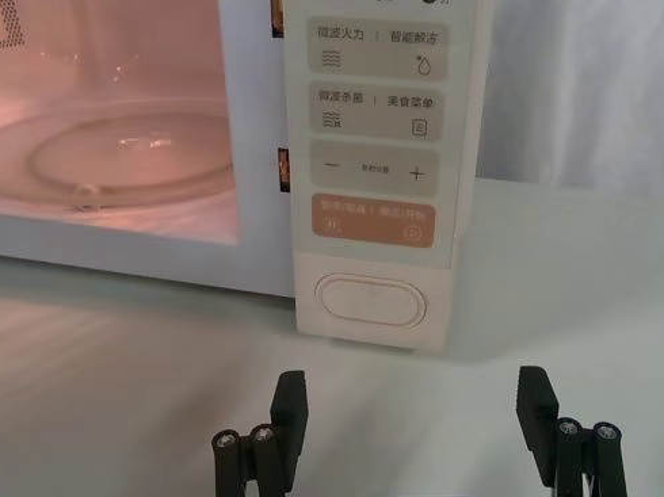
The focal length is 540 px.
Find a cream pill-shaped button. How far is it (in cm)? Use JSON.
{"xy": [367, 299], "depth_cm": 27.4}
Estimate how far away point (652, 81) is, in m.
0.54
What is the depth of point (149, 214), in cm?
34.2
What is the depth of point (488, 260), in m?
0.39
